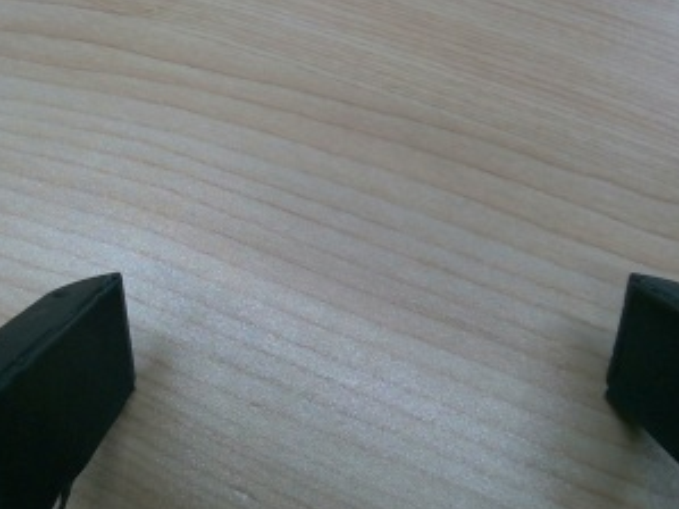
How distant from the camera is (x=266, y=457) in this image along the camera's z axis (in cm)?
9.2

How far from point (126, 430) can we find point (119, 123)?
7.6cm

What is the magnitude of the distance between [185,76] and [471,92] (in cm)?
7.7

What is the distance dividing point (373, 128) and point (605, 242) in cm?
6.0

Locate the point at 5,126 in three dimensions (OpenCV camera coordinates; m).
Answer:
(-0.086, -0.033, 0.124)

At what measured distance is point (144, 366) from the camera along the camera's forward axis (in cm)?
9.8

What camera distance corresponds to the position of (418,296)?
106mm

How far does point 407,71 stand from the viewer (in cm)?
13.5

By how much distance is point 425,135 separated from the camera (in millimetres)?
125

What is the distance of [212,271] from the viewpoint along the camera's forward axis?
4.23 inches

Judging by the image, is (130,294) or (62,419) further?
(130,294)

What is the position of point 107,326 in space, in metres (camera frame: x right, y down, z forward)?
(-0.034, 0.010, 0.071)

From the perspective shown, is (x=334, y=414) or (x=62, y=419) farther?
(x=334, y=414)

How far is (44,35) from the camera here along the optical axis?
139 mm

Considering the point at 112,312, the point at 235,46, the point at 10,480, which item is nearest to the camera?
the point at 10,480

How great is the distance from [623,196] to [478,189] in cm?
3.4

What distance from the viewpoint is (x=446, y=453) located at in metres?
0.09

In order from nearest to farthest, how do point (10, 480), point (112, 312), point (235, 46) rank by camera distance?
point (10, 480), point (112, 312), point (235, 46)

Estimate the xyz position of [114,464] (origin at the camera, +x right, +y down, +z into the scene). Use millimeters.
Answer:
(-42, 39, 90)

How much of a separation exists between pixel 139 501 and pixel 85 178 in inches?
2.92

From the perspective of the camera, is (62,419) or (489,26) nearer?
(62,419)

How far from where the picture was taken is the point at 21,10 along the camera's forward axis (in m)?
0.14

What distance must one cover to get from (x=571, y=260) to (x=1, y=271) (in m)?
0.13
